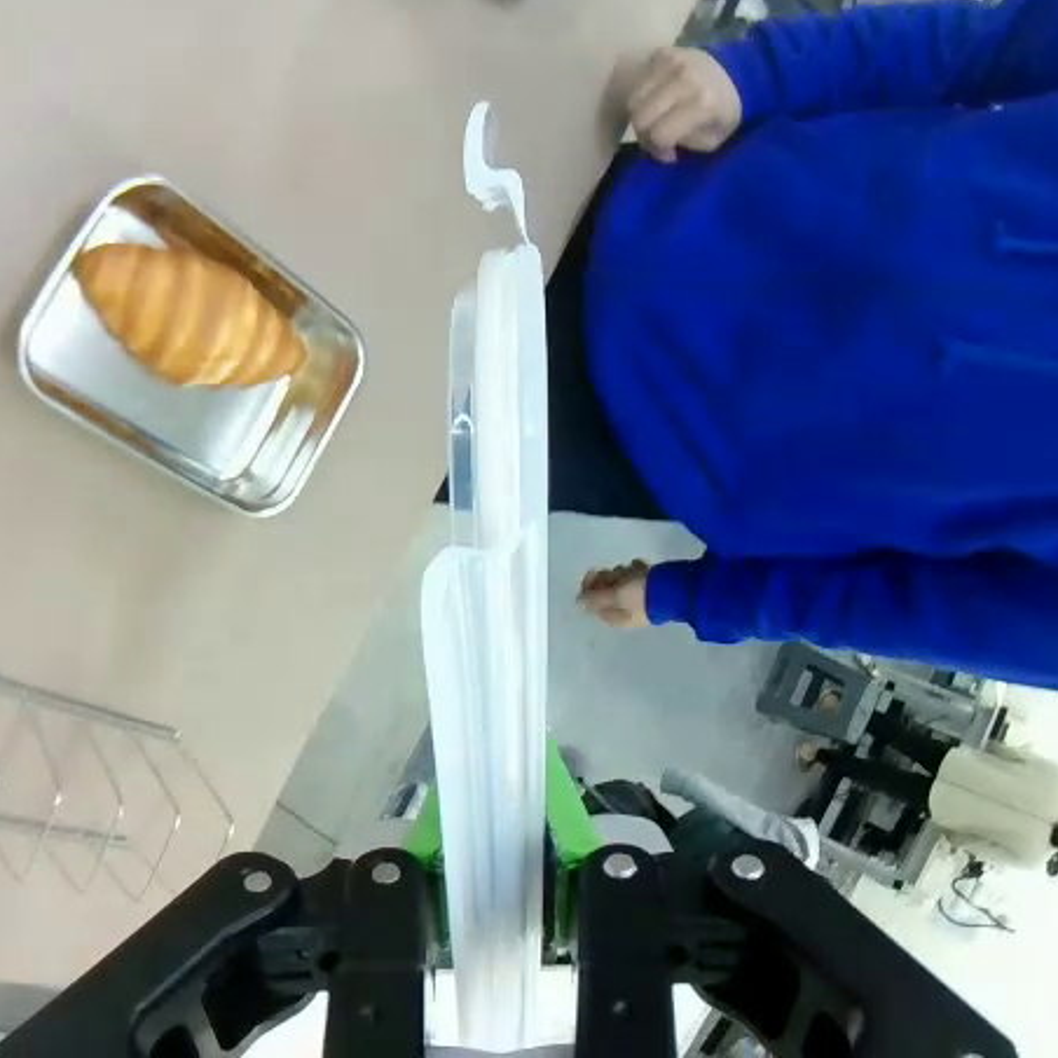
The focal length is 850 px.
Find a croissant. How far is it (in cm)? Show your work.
Pixel: (181, 310)
Edges: (140, 362), (230, 267)
Span in pixels = √((230 − 140)² + (362 − 267)²) = 131 px
Real span ≈ 7.1 cm
Distance from the camera = focal length × real span ÷ span in pixels = 850 × 7.1 ÷ 131 = 46.1 cm
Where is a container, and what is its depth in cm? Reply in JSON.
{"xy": [244, 448], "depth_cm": 51.5}
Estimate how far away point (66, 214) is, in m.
0.406
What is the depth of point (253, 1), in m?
0.435
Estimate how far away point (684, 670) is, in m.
2.674
